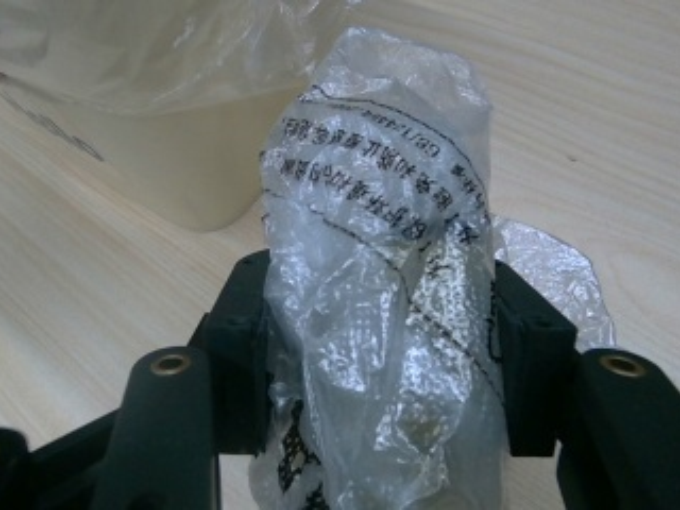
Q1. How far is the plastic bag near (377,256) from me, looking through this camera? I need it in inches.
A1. Around 3.1 inches.

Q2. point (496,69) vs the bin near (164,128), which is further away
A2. I'd go with point (496,69).

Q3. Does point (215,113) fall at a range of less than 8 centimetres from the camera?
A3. nope

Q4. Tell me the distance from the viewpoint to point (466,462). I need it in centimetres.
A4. Looks like 7.0 centimetres.

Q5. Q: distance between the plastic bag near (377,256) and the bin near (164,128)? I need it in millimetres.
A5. About 119 millimetres apart.

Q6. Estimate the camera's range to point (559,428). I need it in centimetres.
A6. It's roughly 7.5 centimetres from the lens.

